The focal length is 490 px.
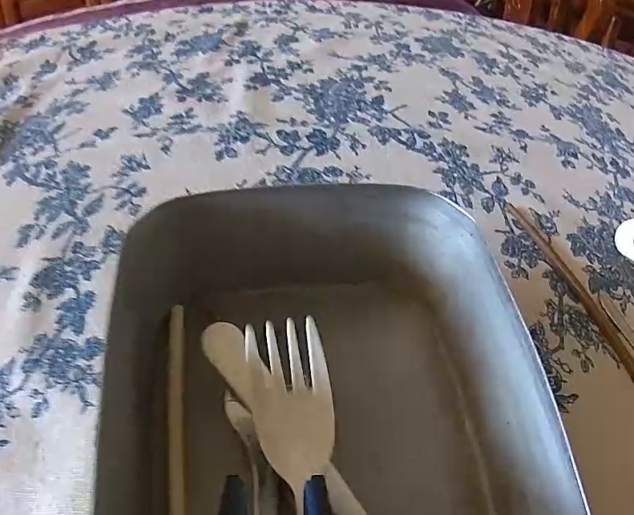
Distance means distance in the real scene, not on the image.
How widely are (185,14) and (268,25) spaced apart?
0.11 m

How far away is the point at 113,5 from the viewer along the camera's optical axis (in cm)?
99.5

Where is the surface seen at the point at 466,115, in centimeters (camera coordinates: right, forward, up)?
(11.3, 35.4, 11.1)

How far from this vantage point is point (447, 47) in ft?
1.53

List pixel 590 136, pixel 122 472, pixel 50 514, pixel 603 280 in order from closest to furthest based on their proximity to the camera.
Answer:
pixel 122 472, pixel 50 514, pixel 603 280, pixel 590 136

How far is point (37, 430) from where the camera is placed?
0.519ft

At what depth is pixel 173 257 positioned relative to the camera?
18.0 cm

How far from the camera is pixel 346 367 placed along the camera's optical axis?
0.611ft

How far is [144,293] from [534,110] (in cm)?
35.8

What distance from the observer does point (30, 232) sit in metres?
0.24

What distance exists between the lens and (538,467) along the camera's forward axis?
125 millimetres

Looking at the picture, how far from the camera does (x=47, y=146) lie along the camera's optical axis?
30.4 cm

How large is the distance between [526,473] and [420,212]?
101mm

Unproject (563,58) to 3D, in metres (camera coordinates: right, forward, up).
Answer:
(0.301, 0.521, 0.261)

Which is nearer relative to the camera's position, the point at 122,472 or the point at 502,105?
the point at 122,472

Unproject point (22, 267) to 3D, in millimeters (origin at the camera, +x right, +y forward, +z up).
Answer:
(-148, 219, 1)

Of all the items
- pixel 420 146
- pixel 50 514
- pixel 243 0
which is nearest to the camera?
pixel 50 514

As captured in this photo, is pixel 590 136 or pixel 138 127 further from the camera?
pixel 590 136

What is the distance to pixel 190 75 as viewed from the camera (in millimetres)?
378

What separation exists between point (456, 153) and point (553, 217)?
73 millimetres

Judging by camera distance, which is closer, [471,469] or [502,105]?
[471,469]

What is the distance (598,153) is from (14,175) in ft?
1.37

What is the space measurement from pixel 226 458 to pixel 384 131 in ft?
0.77
